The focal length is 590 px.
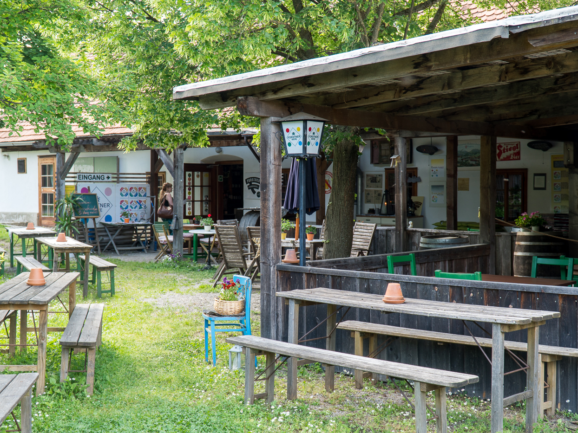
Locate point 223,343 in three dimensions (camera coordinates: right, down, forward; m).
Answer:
(-0.69, 1.33, 6.14)

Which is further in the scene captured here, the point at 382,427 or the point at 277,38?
the point at 277,38

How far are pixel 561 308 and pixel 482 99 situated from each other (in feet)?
8.29

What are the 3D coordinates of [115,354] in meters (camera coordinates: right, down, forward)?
(-1.67, 1.32, 5.65)

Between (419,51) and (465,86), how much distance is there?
48.5 inches

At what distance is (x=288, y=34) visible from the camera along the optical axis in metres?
6.93

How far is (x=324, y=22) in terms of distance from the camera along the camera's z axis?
21.7 feet

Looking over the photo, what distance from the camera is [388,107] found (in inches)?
249

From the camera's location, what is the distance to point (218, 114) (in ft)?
26.1

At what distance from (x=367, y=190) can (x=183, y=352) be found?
30.2ft

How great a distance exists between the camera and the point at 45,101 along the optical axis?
7886 millimetres

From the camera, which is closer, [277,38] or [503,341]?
[503,341]

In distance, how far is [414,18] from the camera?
26.1 ft

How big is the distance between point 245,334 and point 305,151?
185 cm

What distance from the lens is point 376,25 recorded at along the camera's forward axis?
6999mm

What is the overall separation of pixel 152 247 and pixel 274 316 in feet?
31.7

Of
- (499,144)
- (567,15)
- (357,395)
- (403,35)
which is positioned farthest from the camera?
(499,144)

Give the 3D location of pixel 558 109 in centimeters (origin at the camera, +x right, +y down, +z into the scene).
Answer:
(321, -128, 704)

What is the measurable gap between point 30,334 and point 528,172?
9.49 meters

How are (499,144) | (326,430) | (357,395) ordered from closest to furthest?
(326,430)
(357,395)
(499,144)

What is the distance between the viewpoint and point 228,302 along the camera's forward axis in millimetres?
5442

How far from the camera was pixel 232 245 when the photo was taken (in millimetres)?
9018

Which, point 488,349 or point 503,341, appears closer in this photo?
point 503,341
